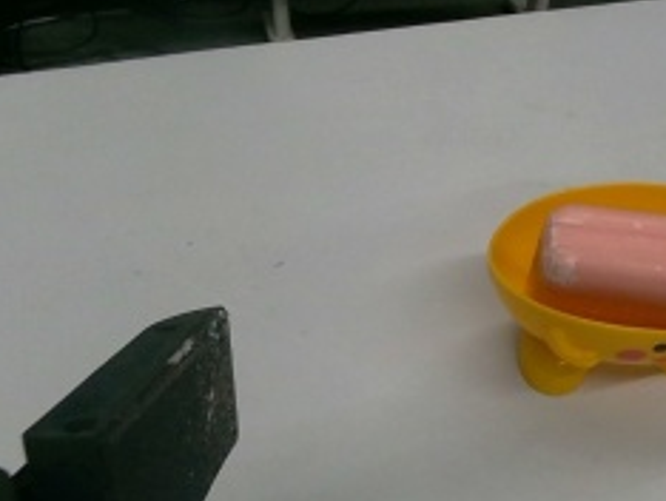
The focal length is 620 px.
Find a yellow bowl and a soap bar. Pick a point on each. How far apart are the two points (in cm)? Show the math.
Yellow bowl: at (564, 343), depth ≈ 21.7 cm
Soap bar: at (636, 269), depth ≈ 19.7 cm
Offset across the image ≈ 3.1 cm
Depth offset = 21.7 - 19.7 = 2.0 cm
Distance = sqrt(offset across the image^2 + depth offset^2) = sqrt(3.1^2 + 2.0^2) = 3.7 cm
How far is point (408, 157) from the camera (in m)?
0.340
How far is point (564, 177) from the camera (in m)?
0.341
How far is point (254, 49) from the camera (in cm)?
39.6
